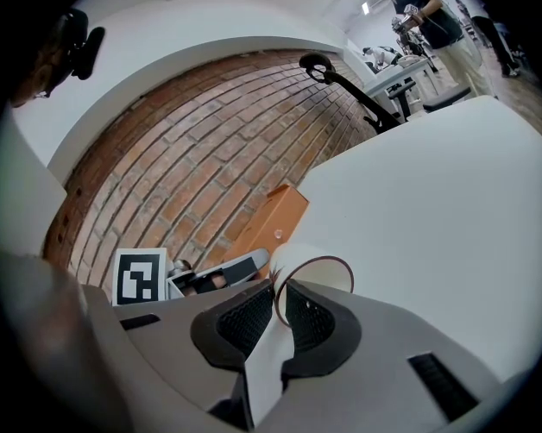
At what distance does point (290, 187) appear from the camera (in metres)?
0.312

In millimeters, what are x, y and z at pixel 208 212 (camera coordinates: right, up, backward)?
(-185, 12, -366)

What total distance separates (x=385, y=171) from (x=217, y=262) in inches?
18.14

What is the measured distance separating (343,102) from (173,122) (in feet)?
3.806

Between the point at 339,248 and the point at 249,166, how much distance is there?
1.238 feet

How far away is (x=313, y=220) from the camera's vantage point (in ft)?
0.876

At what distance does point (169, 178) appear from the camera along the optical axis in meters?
0.326

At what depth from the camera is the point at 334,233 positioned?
0.197m

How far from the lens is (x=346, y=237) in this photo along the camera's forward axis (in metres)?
0.171

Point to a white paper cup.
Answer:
(311,272)

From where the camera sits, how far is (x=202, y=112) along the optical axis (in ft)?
1.201

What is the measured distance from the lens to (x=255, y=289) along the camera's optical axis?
0.089 metres

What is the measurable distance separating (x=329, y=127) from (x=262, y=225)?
71.5 cm

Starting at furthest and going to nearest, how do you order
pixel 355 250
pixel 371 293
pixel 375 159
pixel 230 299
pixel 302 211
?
pixel 302 211 > pixel 375 159 > pixel 355 250 > pixel 371 293 > pixel 230 299

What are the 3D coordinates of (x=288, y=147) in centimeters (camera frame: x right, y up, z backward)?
(7.0, 28.5, -49.3)

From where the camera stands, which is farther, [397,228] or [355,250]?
[355,250]

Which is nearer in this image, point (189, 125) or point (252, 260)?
point (252, 260)

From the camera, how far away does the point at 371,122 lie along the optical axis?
0.526 metres
